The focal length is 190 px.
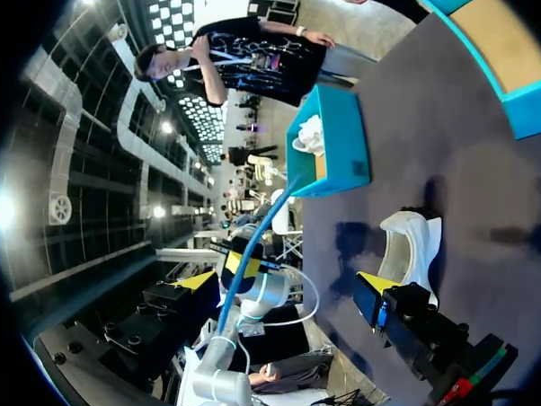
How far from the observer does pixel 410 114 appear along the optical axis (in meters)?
0.300

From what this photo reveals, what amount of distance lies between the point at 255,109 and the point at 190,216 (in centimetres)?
502.1

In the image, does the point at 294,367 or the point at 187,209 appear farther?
the point at 187,209

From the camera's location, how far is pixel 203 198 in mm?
7667

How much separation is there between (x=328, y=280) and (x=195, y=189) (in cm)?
766.7

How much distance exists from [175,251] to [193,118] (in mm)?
5142

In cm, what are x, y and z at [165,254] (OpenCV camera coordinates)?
(-381.1, 181.8, 590.3)

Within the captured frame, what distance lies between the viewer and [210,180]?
769.7 cm

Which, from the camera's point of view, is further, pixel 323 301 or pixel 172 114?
pixel 172 114

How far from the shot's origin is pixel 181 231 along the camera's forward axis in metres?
7.120

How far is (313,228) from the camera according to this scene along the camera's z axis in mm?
886

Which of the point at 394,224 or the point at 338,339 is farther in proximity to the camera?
the point at 338,339

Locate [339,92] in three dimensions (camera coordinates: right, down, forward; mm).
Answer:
(201, -338, 478)

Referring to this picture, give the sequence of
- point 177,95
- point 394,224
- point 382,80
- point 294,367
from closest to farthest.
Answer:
point 394,224
point 382,80
point 294,367
point 177,95

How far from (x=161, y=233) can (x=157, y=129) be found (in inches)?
149.06

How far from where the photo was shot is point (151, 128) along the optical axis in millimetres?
5276

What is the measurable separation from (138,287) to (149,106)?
19.386 feet

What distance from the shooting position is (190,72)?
0.669 metres

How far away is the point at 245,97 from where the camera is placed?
254.72 inches

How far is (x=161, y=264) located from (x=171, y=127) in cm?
519.6

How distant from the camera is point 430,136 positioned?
0.256 metres

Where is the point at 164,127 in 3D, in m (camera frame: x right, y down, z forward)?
(-4.079, -2.815, 5.943)

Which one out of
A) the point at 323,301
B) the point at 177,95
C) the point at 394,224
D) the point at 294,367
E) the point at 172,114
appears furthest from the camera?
the point at 172,114
